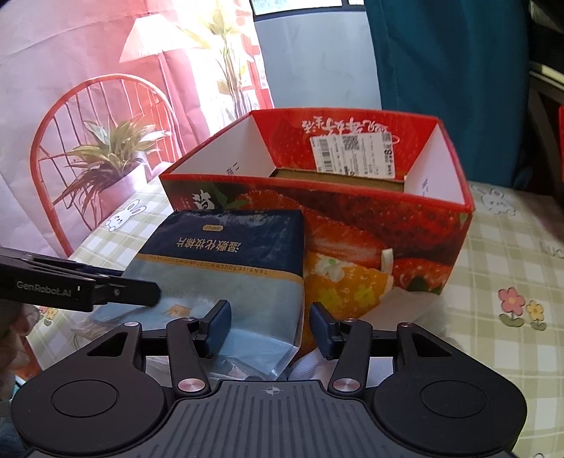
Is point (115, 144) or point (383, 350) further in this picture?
point (115, 144)

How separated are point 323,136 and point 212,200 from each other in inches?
9.11

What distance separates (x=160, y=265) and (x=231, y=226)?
59 millimetres

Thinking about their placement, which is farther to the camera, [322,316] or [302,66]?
[302,66]

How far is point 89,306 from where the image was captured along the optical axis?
0.434ft

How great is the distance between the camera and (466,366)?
0.176 ft

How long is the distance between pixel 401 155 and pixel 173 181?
1.046 feet

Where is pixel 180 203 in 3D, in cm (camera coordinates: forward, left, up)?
(28.3, 10.1, 4.9)

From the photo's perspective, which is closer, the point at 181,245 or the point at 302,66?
the point at 181,245

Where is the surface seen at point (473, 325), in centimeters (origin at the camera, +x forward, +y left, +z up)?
(20.1, -20.8, -8.0)

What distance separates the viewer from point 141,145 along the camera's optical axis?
555 mm

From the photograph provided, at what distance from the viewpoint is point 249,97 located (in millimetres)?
849

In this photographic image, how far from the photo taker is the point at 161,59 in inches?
19.99

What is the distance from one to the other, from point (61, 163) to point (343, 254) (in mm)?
543

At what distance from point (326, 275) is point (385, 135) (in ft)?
0.84

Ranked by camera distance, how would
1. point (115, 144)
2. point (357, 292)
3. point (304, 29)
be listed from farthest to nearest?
point (304, 29) → point (115, 144) → point (357, 292)

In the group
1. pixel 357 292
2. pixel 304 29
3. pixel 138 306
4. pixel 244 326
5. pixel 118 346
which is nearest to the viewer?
pixel 118 346

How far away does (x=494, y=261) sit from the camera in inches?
9.64

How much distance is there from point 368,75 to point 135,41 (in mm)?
1679

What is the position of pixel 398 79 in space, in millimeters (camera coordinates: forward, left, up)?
(343, -219, 286)

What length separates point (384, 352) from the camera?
85mm

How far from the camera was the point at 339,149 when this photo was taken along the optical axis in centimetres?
38.8

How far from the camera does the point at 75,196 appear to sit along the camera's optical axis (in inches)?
17.31
